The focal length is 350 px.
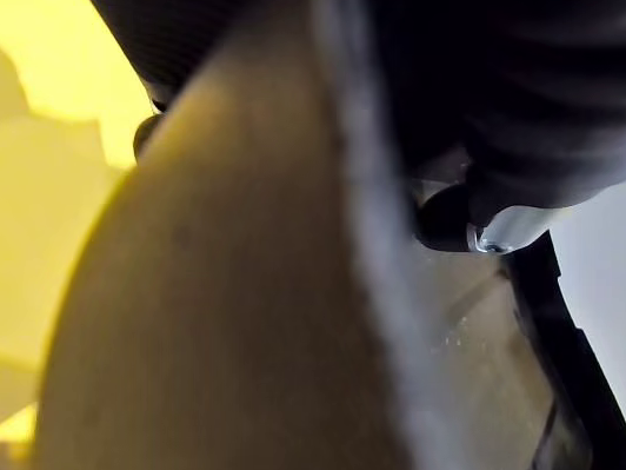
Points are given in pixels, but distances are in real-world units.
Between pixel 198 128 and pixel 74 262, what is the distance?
10.4cm

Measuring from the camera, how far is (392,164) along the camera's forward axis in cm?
9.2

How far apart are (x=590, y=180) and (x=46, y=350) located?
0.180 m

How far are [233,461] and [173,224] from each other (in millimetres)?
69

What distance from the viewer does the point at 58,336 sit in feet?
0.427

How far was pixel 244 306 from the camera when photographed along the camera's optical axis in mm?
100

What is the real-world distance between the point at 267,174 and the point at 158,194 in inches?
1.48

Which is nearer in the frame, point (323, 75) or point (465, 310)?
point (323, 75)

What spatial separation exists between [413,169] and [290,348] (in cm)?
5.6

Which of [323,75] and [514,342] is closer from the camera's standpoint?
[323,75]

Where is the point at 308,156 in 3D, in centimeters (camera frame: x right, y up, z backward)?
(-0.1, 2.0, -9.3)

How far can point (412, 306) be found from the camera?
0.307 ft

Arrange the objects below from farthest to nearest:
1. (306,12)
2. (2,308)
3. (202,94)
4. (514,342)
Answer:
(2,308) > (514,342) > (202,94) > (306,12)

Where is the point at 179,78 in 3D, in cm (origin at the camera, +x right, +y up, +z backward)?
(-2.9, 3.5, -8.3)

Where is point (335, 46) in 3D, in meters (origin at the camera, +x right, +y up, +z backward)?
(0.004, 0.035, -0.068)

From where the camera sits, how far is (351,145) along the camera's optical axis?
8.7 cm

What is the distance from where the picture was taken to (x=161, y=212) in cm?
11.4

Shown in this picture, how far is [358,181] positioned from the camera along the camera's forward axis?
3.64 inches

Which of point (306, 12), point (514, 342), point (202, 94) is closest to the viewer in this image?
point (306, 12)

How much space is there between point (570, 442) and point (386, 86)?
0.384 ft

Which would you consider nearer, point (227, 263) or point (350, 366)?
point (350, 366)

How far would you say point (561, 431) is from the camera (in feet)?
0.337

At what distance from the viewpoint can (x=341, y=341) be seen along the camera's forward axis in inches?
3.01
